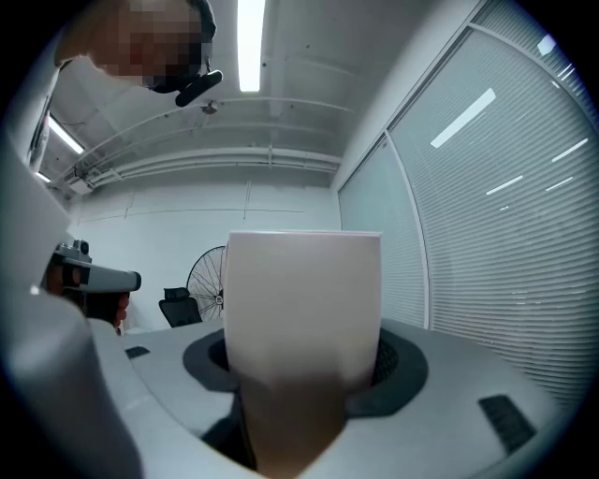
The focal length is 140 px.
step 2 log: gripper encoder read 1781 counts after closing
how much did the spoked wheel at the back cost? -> can't tell from a photo
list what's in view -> white box-like object, gripper, bike wheel, black chair, person, blinds, ceiling lights
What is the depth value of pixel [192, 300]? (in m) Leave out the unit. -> 1.59
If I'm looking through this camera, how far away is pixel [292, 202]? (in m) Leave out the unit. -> 2.24
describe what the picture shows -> A fisheye view over a grey gripper with a pale boxy object between its dark jaws, in a white room with a person leaning in at upper left and blinds behind glass on the right.
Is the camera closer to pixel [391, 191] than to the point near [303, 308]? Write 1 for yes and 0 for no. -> 0
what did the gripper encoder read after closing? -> It read 1781 counts.
